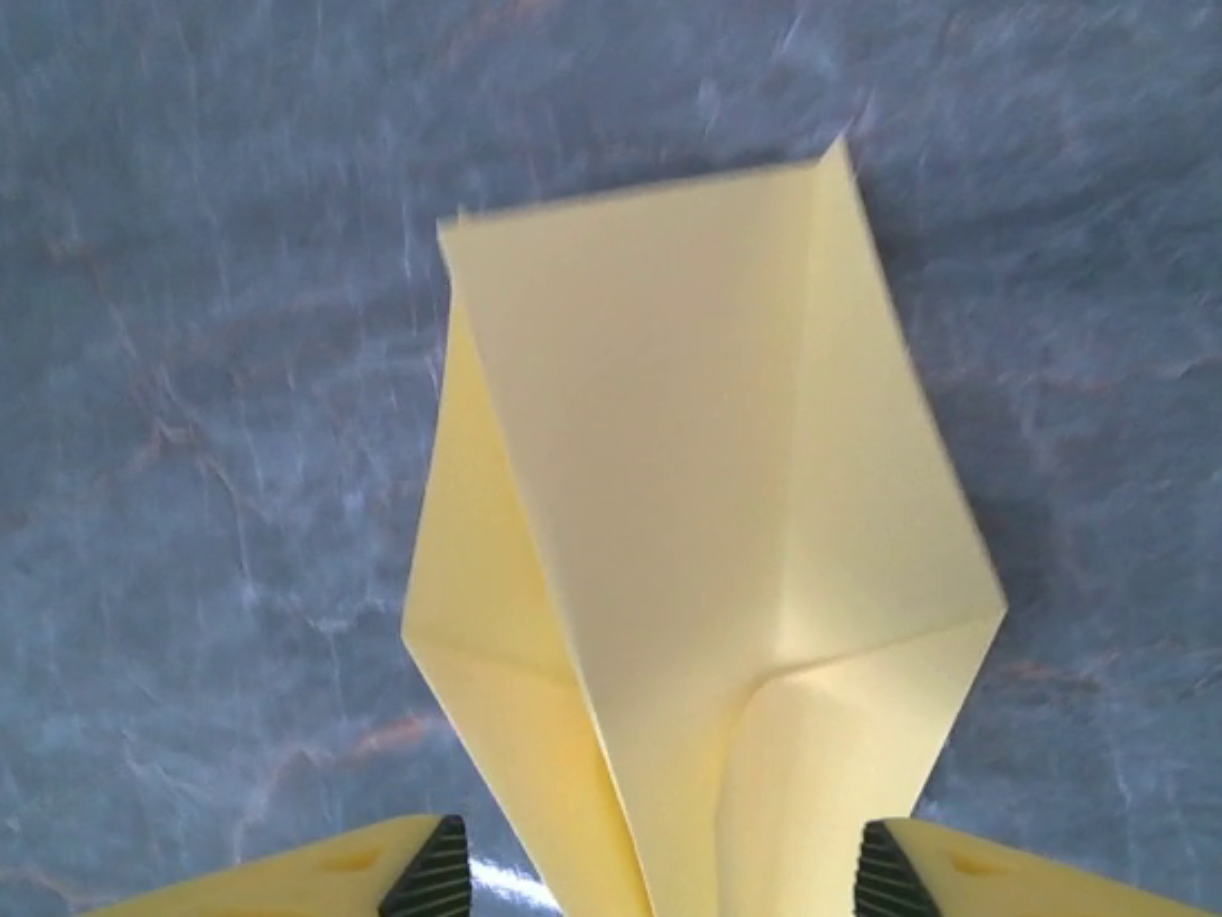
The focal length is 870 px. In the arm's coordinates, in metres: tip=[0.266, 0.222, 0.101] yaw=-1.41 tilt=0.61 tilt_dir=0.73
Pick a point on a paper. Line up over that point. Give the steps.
Paper: pixel (704, 610)
Spot straight below the gripper: (804, 731)
Gap right in the picture ≈ -0.016 m
Gap up in the picture ≈ 0.023 m
Picture right, in the arm's axes = (cos(yaw), sin(yaw)) = (cos(-1.41), sin(-1.41)) = (0.160, -0.987)
Picture up, in the arm's axes = (-sin(yaw), cos(yaw)) = (0.987, 0.160)
Move = gap right × picture right + gap up × picture up = -0.016 × (0.160, -0.987) + 0.023 × (0.987, 0.160) = (0.020, 0.019) m
Goal = tip + move = (0.266, 0.222) + (0.020, 0.019) = (0.286, 0.241) m
Length of the move = √(0.020² + 0.019²) = 0.028 m
Already lined up (within 0.02 m)? 0.028 ≥ 0.02, so no
